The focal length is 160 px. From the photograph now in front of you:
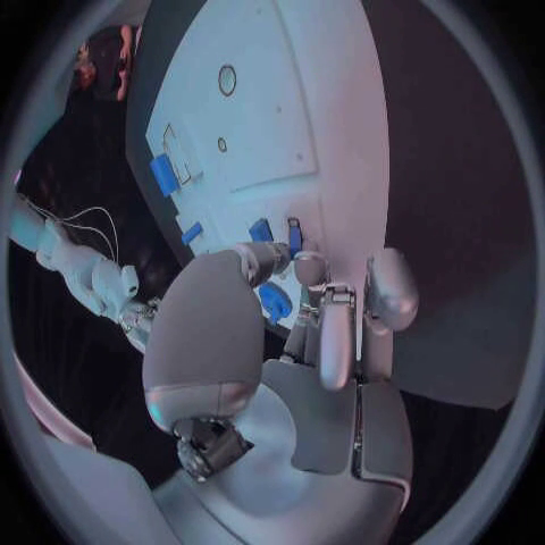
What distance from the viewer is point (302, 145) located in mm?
95

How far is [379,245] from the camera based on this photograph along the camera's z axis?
10.7 cm

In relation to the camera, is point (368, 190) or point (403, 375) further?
point (403, 375)

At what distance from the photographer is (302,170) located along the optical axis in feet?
0.345

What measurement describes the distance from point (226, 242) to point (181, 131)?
15.0cm

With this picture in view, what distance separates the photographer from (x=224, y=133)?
0.396ft

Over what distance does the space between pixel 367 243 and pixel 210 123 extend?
6.97 inches

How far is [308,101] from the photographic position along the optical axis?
7.8 cm

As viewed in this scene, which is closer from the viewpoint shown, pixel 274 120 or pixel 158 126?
pixel 274 120

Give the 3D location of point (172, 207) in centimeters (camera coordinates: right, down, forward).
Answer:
(-26.4, -13.2, 32.3)

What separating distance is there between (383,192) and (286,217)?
0.085 meters

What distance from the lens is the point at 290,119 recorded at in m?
0.088

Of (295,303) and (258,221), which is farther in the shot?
(295,303)

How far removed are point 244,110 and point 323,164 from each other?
0.240ft

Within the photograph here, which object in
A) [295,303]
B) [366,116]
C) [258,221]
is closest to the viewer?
[366,116]

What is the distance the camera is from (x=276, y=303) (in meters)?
0.229

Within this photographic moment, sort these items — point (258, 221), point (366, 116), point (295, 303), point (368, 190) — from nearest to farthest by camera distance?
point (366, 116) → point (368, 190) → point (258, 221) → point (295, 303)

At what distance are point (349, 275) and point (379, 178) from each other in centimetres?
7.9

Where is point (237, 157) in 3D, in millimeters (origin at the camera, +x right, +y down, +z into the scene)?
(-37, -88, 129)

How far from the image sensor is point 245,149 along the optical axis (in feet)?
0.393

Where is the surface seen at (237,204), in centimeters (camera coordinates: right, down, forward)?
(-4.6, -6.4, 17.4)

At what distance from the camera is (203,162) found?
0.542 ft

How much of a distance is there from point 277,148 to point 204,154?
108mm
